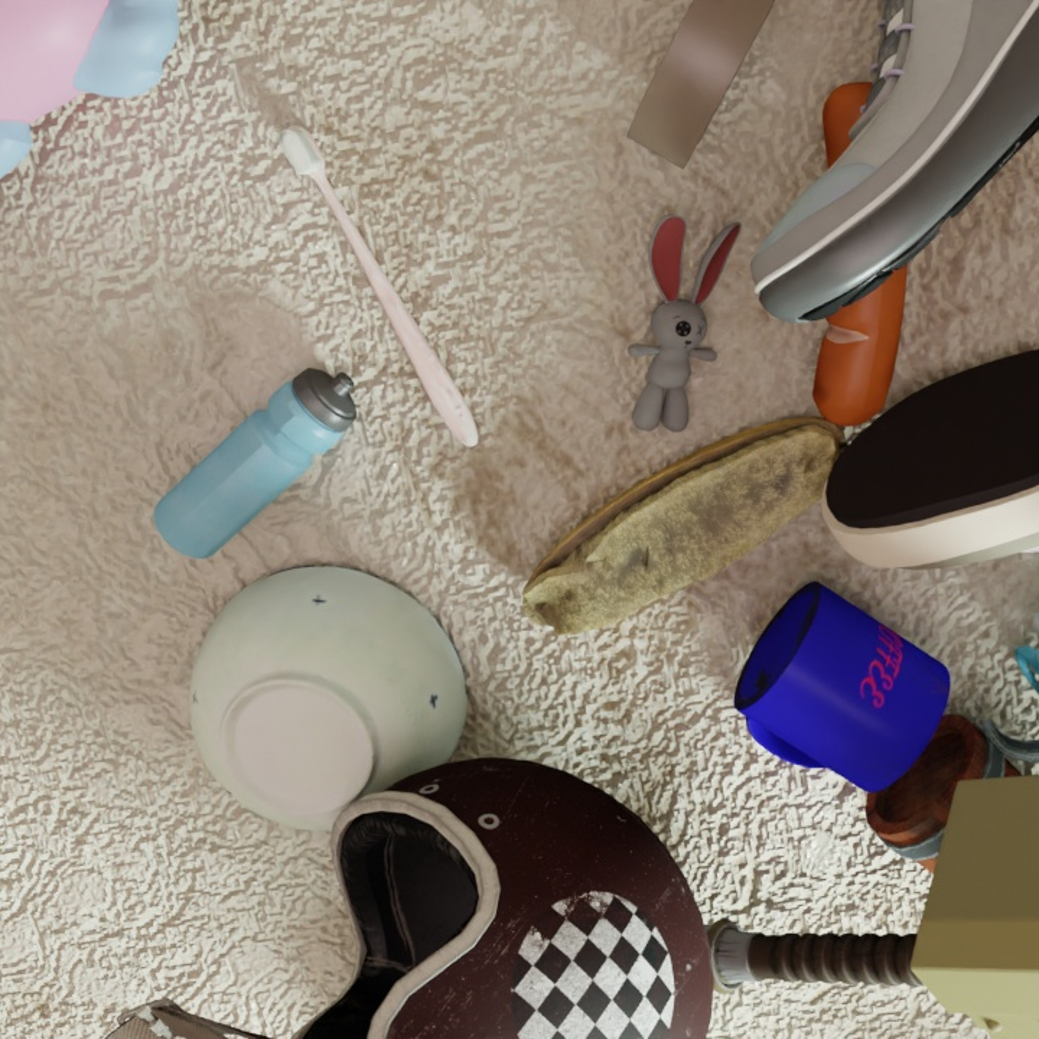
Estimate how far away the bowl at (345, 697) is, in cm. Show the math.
Opposite edges: (190, 697), (467, 697)
Real size across the view ≈ 15.1 cm
Size in pixels = 467 − 190 = 277 px
Focal length ≈ 1320 px
Depth = focal length × real size ÷ size in pixels = 1320 × 15.1 ÷ 277 = 72.0 cm
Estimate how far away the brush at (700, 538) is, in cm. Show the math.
Opposite edges: (530, 618), (842, 432)
Real size across the view ≈ 19.0 cm
Size in pixels = √((842 − 530)² + (618 − 432)²) = 363 px
Depth = focal length × real size ÷ size in pixels = 1320 × 19.0 ÷ 363 = 69.1 cm
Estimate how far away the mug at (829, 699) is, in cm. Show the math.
Opposite edges: (755, 642), (923, 751)
Real size across the view ≈ 10.7 cm
Size in pixels = √((923 − 755)² + (751 − 642)²) = 200 px
Depth = focal length × real size ÷ size in pixels = 1320 × 10.7 ÷ 200 = 70.6 cm
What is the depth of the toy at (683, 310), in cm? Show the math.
Opposite edges: (684, 220), (647, 431)
Real size across the view ≈ 10.8 cm
Size in pixels = √((684 − 647)² + (431 − 220)²) = 214 px
Depth = focal length × real size ÷ size in pixels = 1320 × 10.8 ÷ 214 = 66.6 cm
